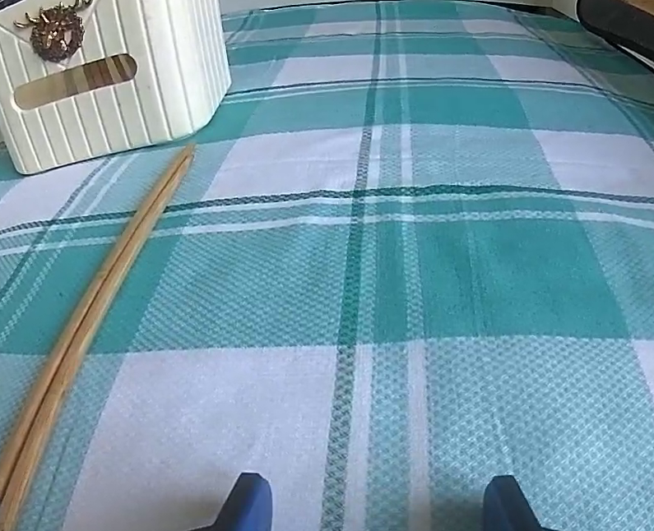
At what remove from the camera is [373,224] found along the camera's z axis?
0.211 meters

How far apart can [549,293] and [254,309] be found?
4.13 inches

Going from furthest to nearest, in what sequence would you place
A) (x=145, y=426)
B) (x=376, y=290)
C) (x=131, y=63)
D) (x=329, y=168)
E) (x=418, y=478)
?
(x=131, y=63), (x=329, y=168), (x=376, y=290), (x=145, y=426), (x=418, y=478)

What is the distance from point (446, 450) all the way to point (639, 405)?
0.206 feet

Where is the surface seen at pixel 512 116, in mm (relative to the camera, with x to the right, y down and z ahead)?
(113, -97, 294)

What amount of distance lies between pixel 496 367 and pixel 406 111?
0.674 feet

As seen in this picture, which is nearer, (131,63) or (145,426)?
(145,426)

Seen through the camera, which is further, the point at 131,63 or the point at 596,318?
the point at 131,63

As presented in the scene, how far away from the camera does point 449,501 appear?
113 millimetres

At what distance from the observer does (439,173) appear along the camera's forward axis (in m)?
0.242

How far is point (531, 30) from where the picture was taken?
500 mm

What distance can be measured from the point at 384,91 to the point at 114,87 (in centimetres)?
17.9

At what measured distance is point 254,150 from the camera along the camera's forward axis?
0.283m

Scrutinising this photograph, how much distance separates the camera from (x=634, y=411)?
0.125 meters

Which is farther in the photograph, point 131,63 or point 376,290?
point 131,63

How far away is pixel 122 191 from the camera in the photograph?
0.268 m

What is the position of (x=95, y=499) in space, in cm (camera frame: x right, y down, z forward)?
(-6.8, 6.3, 12.3)

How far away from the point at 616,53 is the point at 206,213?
0.464 metres

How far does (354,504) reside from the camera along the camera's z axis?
0.116 m

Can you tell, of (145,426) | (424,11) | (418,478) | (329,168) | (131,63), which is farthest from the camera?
(424,11)

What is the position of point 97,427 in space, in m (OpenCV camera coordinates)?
(-0.074, 0.048, 0.143)

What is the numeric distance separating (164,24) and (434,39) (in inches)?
11.59

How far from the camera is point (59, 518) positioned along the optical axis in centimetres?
11.8
